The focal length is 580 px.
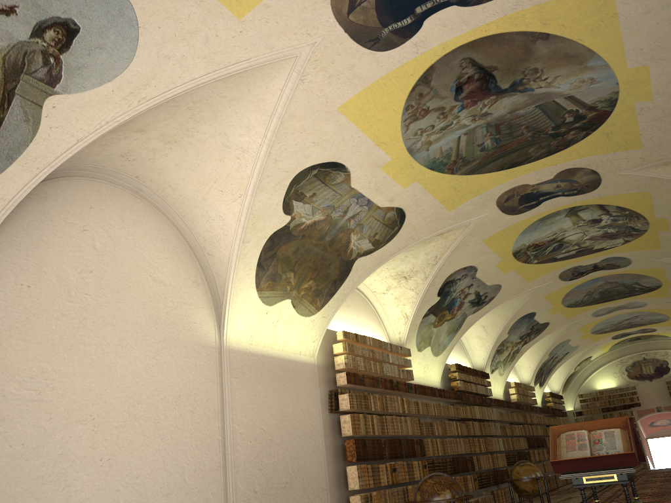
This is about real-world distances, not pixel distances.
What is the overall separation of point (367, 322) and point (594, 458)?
27.0 feet

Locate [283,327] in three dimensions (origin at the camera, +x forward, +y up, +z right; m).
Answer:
(12.28, -1.35, -1.10)

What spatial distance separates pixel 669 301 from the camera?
84.1ft

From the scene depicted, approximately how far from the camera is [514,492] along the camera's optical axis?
810 inches

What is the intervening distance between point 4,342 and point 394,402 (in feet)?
32.6

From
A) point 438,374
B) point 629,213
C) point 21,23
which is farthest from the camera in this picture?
point 438,374

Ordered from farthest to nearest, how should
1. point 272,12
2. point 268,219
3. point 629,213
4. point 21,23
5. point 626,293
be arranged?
1. point 626,293
2. point 629,213
3. point 268,219
4. point 272,12
5. point 21,23

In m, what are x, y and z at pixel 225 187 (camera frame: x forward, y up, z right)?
(10.05, 1.31, -1.91)

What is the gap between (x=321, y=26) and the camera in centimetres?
799

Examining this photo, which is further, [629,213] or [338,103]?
[629,213]

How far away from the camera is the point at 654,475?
26.9 metres

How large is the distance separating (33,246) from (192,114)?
2.94m

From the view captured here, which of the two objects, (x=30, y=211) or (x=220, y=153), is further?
(x=220, y=153)

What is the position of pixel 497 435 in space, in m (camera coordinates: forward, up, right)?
(22.68, -6.75, 6.30)

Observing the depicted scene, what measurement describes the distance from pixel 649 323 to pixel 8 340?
104 feet

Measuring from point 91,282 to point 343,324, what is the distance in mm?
7666

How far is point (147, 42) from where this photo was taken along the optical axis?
284 inches

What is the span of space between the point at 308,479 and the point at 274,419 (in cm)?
156

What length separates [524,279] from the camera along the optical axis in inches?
785

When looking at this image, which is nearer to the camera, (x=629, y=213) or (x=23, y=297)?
(x=23, y=297)

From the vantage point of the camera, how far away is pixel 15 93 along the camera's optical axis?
674 cm

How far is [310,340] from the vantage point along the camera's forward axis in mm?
13169

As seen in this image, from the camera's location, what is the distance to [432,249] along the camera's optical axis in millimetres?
15537
